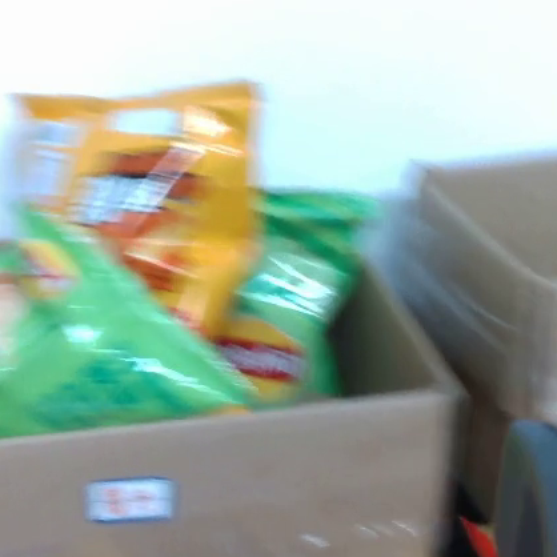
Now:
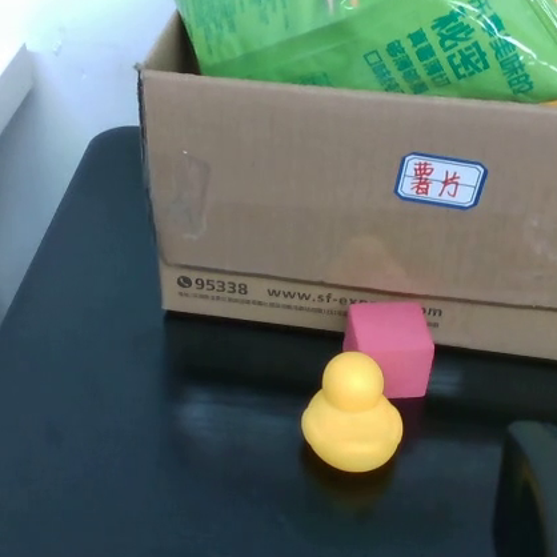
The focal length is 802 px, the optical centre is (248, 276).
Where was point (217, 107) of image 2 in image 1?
out of view
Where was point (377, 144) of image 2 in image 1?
[63, 481]
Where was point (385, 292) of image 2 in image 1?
out of view
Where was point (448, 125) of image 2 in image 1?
[125, 453]
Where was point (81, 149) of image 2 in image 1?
out of view
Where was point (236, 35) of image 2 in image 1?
out of view
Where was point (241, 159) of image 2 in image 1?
out of view
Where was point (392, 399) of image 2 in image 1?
out of view
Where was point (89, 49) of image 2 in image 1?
out of view
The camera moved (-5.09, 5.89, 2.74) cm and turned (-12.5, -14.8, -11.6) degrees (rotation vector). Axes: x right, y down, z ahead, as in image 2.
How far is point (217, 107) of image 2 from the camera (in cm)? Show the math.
In image 1: out of view, so can't triangulate
Depth: about 35.2 cm
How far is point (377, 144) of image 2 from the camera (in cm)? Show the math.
In image 1: (63, 481)
Lens distortion: small
Corrected for the turn = (63, 481) rotated by (12.5, 14.8, 11.6) degrees = (257, 280)
Shift in y = 280 - 144 = 136 px
Pixels from centre = 280 - 276 = 4 px
Depth = (focal length * move down - pixels from centre * move ahead) / shift = (802 * 5.89 - 4 * 2.74) / 136 = (4723.78 - 10.96) / 136 = 4712.82 / 136 = 34.7 cm
